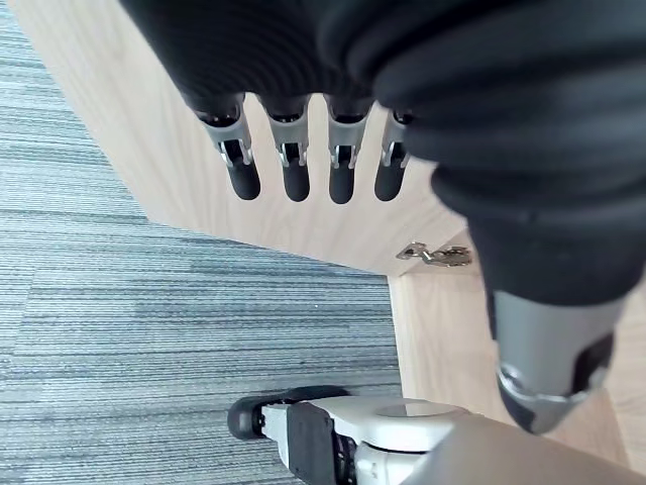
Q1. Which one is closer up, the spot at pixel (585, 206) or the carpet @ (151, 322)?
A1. spot at pixel (585, 206)

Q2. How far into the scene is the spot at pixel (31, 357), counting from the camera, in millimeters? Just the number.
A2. 446

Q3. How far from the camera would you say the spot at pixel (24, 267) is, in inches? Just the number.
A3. 19.1

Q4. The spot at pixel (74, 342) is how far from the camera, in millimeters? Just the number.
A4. 464

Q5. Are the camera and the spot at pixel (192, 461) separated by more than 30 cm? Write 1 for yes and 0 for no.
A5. 1

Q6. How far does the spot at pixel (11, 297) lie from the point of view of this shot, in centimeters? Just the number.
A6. 46.7

